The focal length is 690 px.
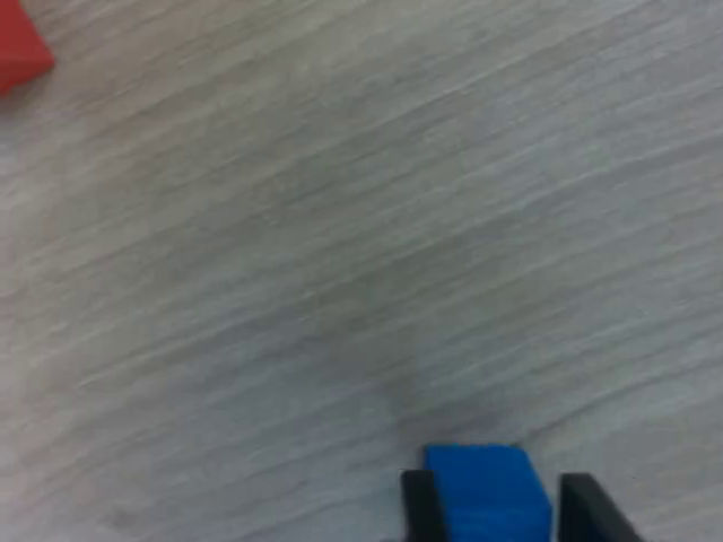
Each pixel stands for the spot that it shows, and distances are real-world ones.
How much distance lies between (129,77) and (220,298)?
5.3 centimetres

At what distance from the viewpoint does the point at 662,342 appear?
0.17 metres

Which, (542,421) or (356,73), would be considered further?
(542,421)

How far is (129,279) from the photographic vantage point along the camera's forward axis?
0.16 metres

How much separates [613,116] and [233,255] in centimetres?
9.0

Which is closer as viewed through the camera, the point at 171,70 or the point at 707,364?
the point at 171,70

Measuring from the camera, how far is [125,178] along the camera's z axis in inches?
6.10

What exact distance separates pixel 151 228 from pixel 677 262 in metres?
0.12

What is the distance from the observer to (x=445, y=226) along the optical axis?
158mm

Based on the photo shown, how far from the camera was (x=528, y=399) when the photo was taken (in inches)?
6.75

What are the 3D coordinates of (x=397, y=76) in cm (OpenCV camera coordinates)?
(0.8, -4.2, 14.8)

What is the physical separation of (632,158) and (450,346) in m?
0.06

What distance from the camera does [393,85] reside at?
0.15 metres

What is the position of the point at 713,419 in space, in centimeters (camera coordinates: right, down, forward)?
(8.7, 3.6, 17.3)

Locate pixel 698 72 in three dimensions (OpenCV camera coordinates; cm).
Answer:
(7.2, -4.3, 14.8)

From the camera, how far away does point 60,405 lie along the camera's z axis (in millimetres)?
172

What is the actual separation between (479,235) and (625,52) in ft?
0.16

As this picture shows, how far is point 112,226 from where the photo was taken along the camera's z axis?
0.519 ft

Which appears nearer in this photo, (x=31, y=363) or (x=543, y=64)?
(x=543, y=64)

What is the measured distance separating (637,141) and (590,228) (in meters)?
0.02

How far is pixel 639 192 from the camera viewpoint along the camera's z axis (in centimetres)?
15.6
